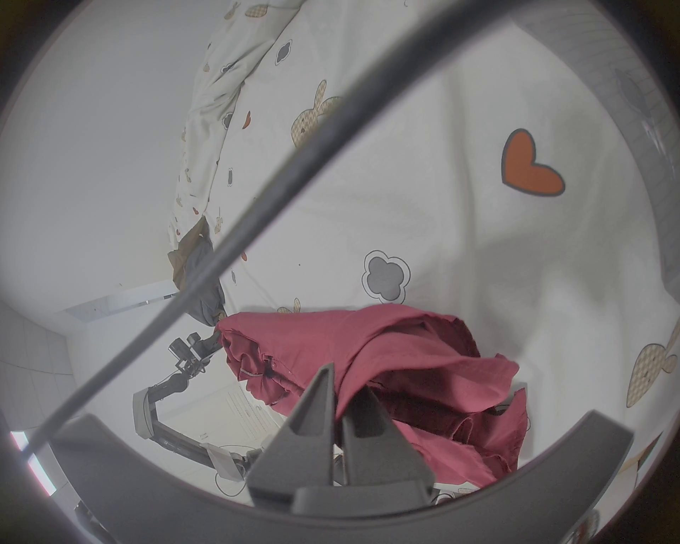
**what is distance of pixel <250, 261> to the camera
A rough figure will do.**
Approx. 35 centimeters.

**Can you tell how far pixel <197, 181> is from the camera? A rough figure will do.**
Approx. 50 centimeters.

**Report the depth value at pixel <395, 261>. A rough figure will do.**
Approx. 14 centimeters.

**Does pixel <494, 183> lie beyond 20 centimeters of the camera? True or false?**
False.

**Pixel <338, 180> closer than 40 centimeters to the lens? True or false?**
True.

